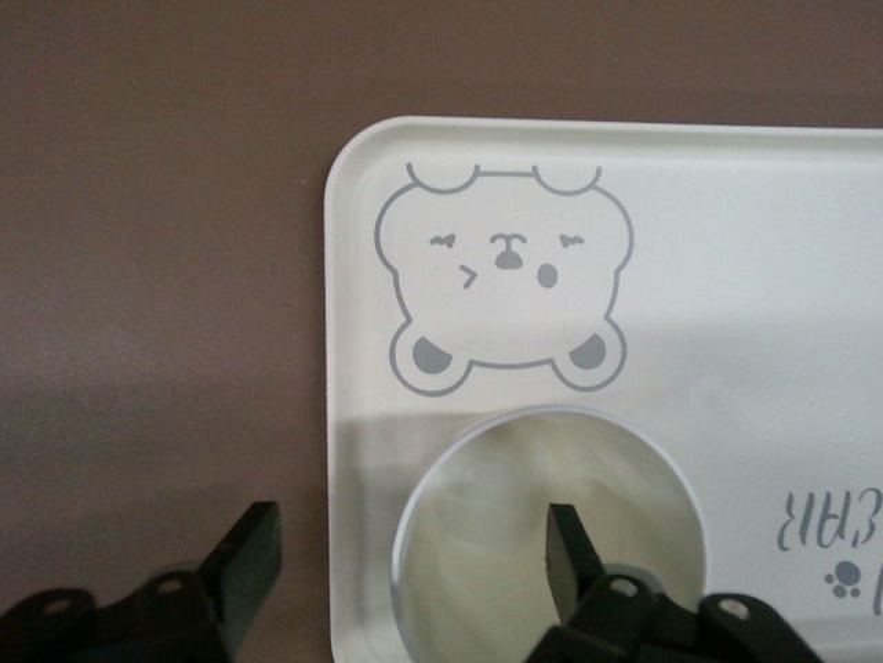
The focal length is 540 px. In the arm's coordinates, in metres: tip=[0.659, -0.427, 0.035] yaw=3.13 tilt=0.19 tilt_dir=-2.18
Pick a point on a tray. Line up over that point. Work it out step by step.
Tray: at (667, 283)
Spot straight below the gripper: (411, 535)
Error right in the image ≈ 0.107 m
Error up in the image ≈ 0.086 m
Image right, in the arm's axes = (cos(yaw), sin(yaw)) = (cos(3.13), sin(3.13)) = (-1.000, 0.012)
Image up, in the arm's axes = (-sin(yaw), cos(yaw)) = (-0.012, -1.000)
Move = error right × image right + error up × image up = 0.107 × (-1.000, 0.012) + 0.086 × (-0.012, -1.000) = (-0.108, -0.085) m
New position = tip + move = (0.659, -0.427) + (-0.108, -0.085) = (0.551, -0.512) m
Length of the move = √((-0.108)² + (-0.085)²) = 0.137 m
Lined up before the move (within 0.02 m)? 0.137 ≥ 0.02, so no
